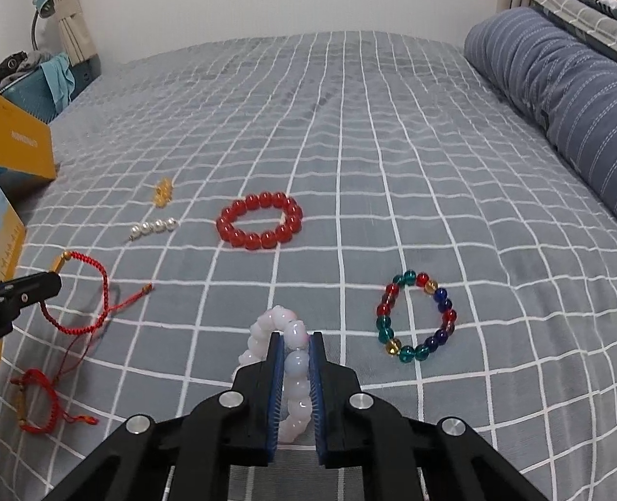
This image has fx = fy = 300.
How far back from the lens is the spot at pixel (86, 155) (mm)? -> about 452 millimetres
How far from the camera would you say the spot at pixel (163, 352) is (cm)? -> about 17.8 centimetres
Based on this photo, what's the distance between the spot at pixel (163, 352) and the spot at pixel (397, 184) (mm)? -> about 269 millimetres
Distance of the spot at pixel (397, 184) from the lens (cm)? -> about 30.3 centimetres
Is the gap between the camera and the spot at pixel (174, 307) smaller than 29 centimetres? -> yes
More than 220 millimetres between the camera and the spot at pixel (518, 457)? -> no
